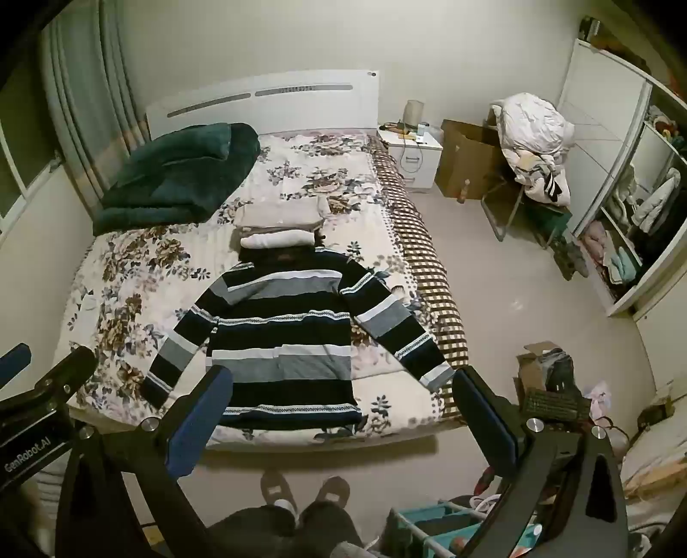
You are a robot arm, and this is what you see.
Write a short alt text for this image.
A long-sleeved top lies spread out on a bed in a cluttered bedroom.
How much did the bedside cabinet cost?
The photo can't tell me that.
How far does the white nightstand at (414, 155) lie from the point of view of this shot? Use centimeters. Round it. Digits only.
161
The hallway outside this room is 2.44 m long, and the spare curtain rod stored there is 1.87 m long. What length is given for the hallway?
The hallway is given as 2.44 m long.
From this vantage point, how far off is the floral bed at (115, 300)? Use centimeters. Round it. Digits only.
78
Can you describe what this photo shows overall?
It shows a bedroom seen from above, with clothing laid out on a large bed and more piled on a chair and in an open wardrobe. Dark gripper arms reach in from the bottom, where a person's legs and slippered feet can also be seen.
